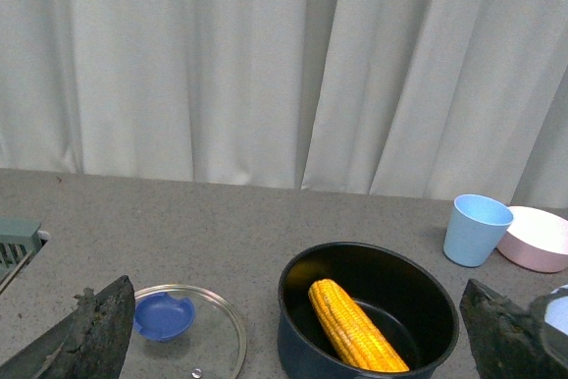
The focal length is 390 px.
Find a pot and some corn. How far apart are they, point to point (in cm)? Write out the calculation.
Pot: at (403, 300), depth ≈ 43.5 cm
Corn: at (360, 345), depth ≈ 35.8 cm
Difference in the image plane ≈ 7.3 cm
Depth difference = 43.5 - 35.8 = 7.7 cm
Distance = √(difference in the image plane² + depth difference²) = √(7.3² + 7.7²) = 10.6 cm
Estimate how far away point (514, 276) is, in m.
0.552
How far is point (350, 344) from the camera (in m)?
0.364
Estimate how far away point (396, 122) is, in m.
0.625
